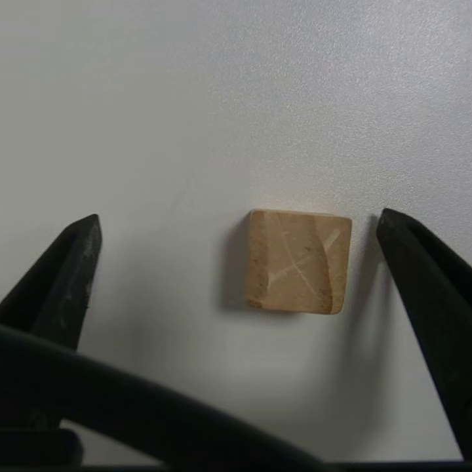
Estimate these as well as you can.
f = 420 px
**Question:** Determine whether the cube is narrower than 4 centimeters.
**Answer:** Yes.

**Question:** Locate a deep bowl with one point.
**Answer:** I can't spot any deep bowl.

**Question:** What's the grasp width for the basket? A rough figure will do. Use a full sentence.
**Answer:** I can't find the basket in this picture.

